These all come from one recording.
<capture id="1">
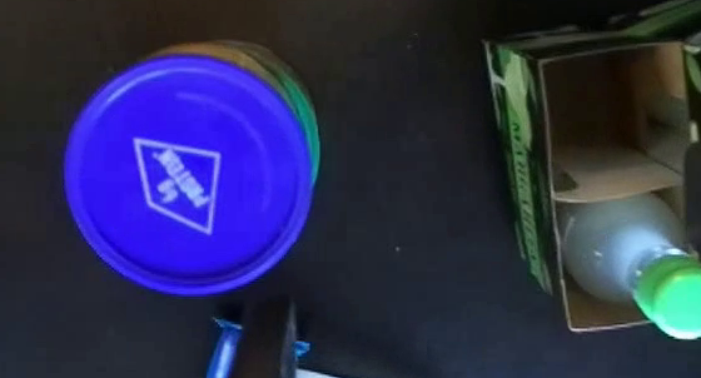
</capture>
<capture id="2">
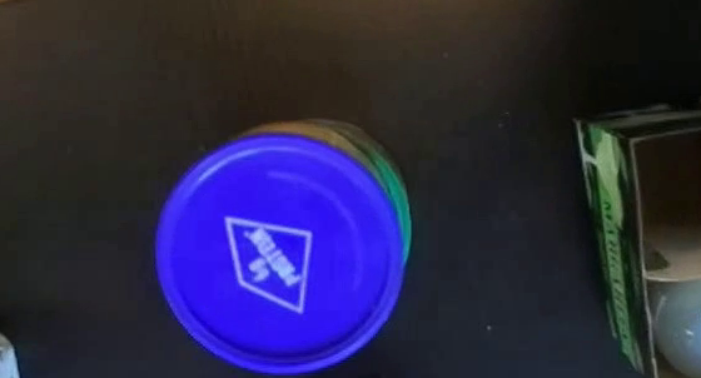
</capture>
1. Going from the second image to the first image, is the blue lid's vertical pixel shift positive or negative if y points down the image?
negative
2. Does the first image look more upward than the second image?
no
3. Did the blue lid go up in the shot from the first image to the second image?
no
